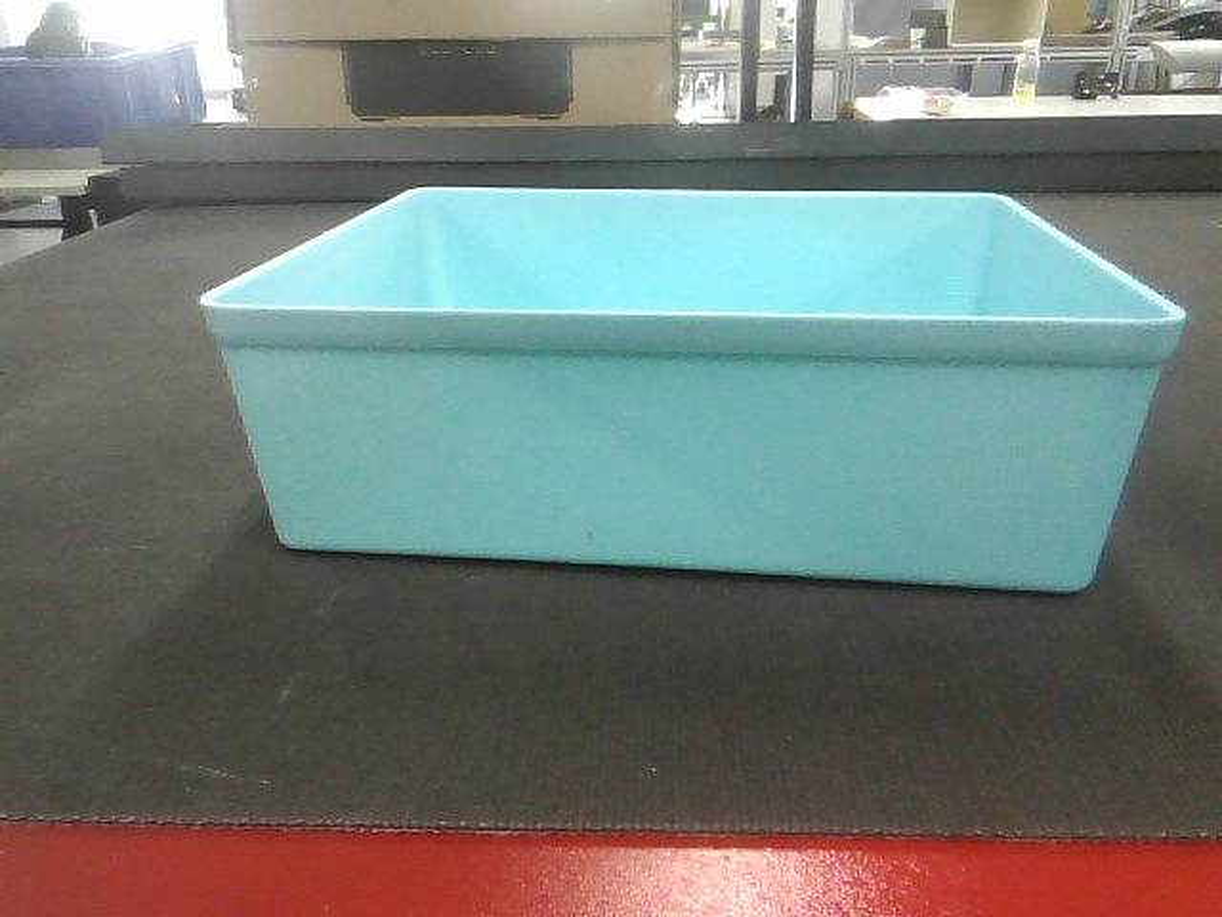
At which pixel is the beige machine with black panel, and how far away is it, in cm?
(302, 62), 104.8 cm
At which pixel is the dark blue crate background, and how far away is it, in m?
(44, 100), 1.695 m
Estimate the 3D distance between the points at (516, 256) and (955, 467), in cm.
30.6
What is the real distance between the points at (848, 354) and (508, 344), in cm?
10.9
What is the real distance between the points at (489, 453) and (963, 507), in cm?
16.3
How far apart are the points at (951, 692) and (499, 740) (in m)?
0.14
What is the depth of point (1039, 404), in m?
0.30
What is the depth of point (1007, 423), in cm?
30.1
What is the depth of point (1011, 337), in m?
0.29
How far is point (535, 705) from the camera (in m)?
0.28
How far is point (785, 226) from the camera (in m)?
0.51
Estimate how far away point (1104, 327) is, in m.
0.28
